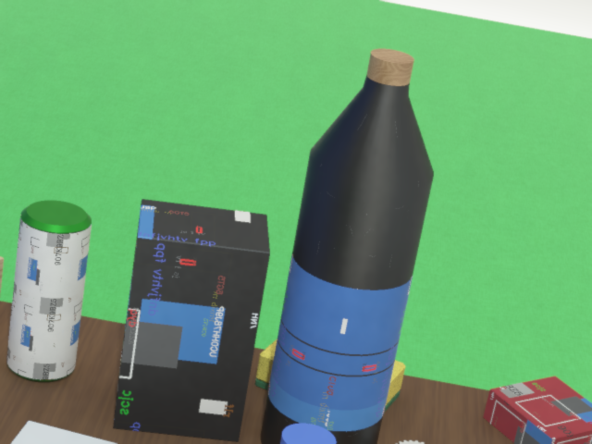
Depth of the bottle @ (351, 263) from the viewer (cm)? ~105.1 cm.
Which is nearest the camera out of the can @ (48, 290) and point (123, 244)? The can @ (48, 290).
what depth is the box @ (191, 320) at
Answer in cm. ~110.0 cm.
What is the distance between the camera and point (305, 221) (cm)? ~106.6 cm.
need distance point (305, 221) to the can @ (48, 290)
Answer in cm. ~21.2 cm.
